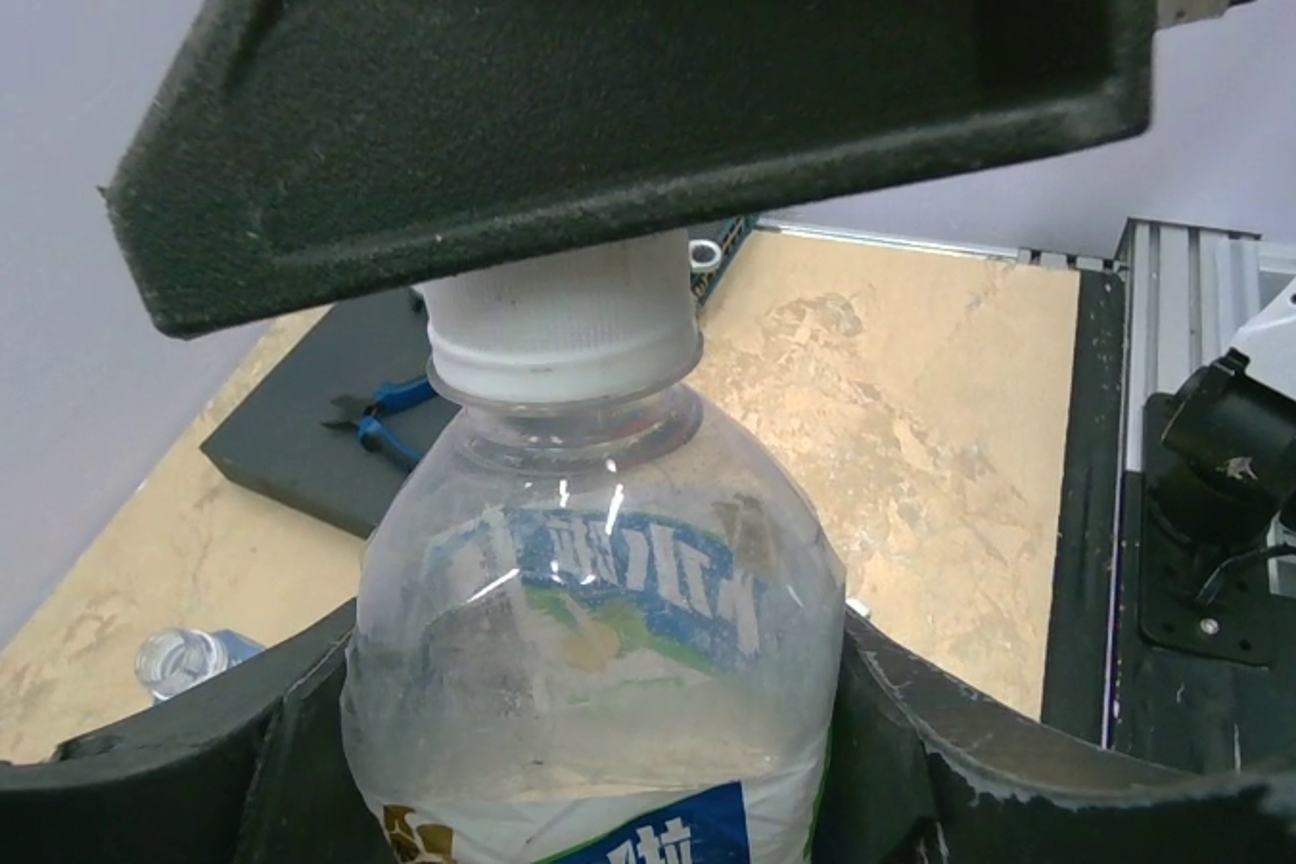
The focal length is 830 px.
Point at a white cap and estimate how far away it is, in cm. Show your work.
Location: (562, 326)
Opposite edges: (433, 355), (692, 305)
Apparent span = sqrt((692 - 433)^2 + (355 - 305)^2) = 264 px
Physical span: about 2.9 cm
Distance from the camera = focal length * physical span / apparent span = 830 * 2.9 / 264 = 9.1 cm
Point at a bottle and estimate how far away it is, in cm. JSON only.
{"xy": [185, 656], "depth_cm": 35.3}
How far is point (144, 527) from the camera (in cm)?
65.9
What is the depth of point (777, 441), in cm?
62.8
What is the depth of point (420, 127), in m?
0.063
